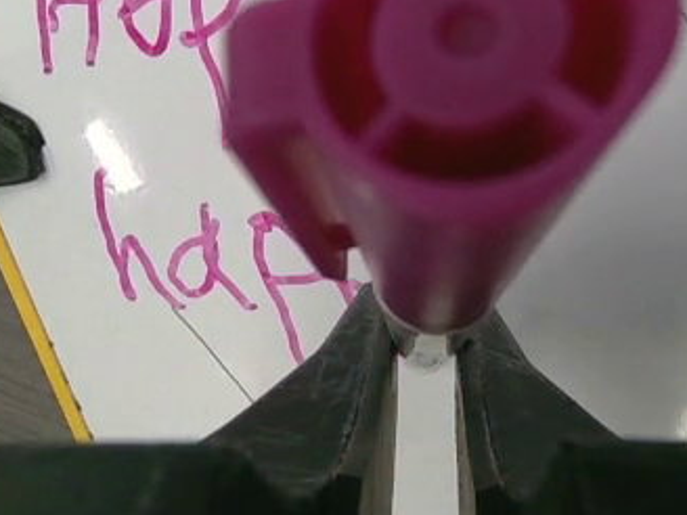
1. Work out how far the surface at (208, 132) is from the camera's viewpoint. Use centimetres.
18.7 cm.
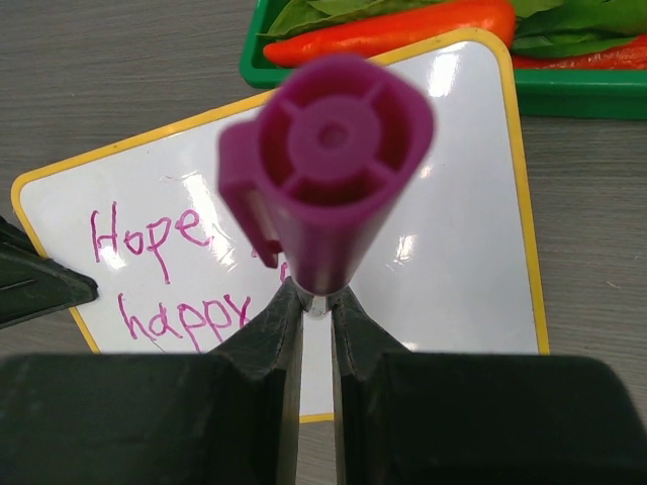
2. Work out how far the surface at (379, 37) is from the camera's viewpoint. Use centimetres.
26.5 cm.
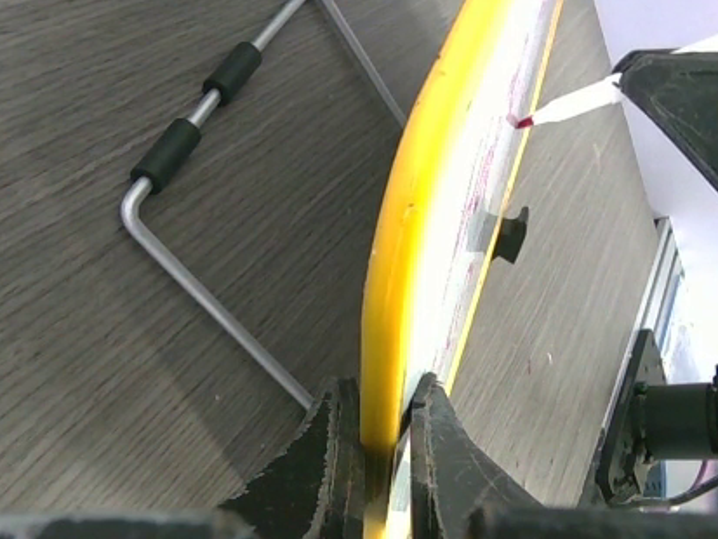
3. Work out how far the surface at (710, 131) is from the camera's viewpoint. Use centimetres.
24.2 cm.
